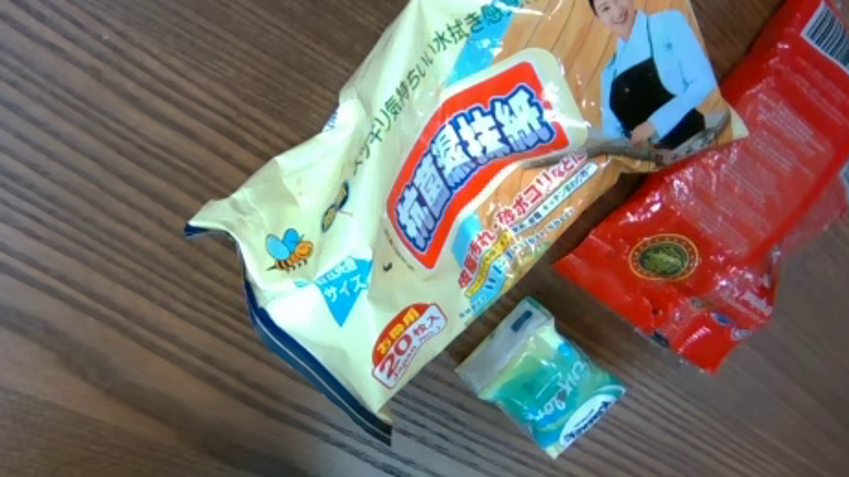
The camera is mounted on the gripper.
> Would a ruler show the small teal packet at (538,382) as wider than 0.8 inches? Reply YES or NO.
YES.
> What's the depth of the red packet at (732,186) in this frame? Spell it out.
Ten inches.
